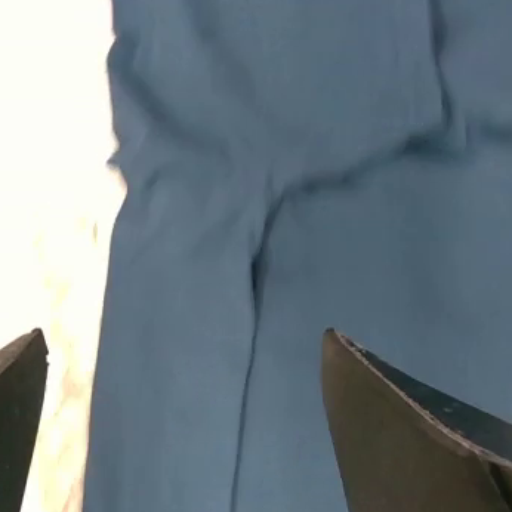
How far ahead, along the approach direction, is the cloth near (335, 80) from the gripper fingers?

20.2 centimetres

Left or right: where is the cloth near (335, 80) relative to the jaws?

right

